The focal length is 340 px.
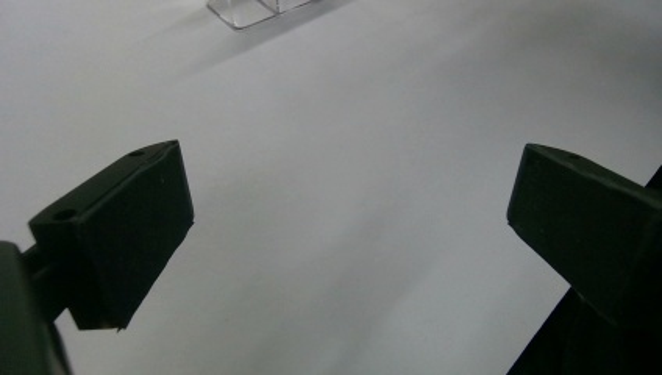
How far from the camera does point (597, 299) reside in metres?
0.069

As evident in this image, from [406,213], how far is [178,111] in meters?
0.167

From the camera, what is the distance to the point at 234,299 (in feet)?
0.533

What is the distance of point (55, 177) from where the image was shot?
0.196 m

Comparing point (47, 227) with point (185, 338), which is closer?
point (47, 227)

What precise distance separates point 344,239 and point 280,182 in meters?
0.053

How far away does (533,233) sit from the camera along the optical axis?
0.086 m

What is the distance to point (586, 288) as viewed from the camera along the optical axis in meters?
0.071

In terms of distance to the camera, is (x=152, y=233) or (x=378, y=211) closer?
(x=152, y=233)

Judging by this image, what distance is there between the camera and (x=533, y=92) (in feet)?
0.860

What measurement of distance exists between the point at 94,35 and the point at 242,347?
281 millimetres

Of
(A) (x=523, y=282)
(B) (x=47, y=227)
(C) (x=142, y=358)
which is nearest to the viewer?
(B) (x=47, y=227)

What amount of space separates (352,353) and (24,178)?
0.208 meters

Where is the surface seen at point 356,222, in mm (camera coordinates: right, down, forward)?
(15, 20, 190)

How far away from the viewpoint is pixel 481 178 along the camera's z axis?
0.696ft

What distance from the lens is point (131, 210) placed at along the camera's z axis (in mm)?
68

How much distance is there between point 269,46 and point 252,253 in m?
0.183

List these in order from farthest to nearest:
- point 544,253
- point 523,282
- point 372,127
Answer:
point 372,127
point 523,282
point 544,253

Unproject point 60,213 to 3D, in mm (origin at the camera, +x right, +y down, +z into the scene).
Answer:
(-46, 5, 57)

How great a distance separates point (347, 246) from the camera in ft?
0.597

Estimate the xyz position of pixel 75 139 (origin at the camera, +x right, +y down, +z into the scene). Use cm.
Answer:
(-16.1, -3.0, 21.3)

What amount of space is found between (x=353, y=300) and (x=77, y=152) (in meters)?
0.190
